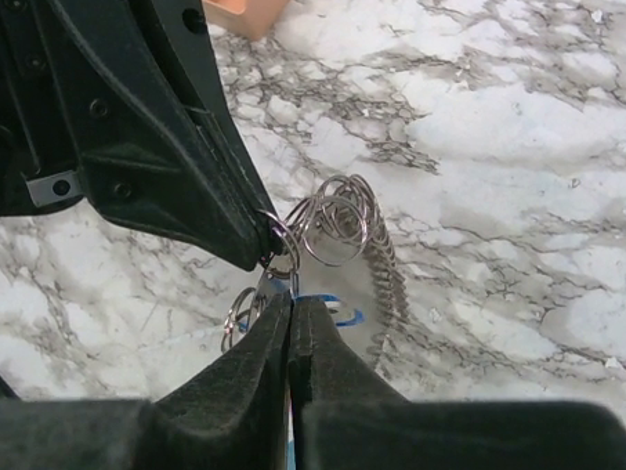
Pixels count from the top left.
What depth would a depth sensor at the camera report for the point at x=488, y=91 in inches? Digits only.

17.9

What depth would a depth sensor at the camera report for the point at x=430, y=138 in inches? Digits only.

18.0

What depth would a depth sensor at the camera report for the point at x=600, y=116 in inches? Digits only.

16.4

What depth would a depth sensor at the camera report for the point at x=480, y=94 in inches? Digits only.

18.0

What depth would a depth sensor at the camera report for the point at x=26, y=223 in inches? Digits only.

23.1

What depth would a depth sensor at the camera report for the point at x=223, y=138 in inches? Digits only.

6.4

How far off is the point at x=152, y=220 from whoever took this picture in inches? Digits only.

7.4

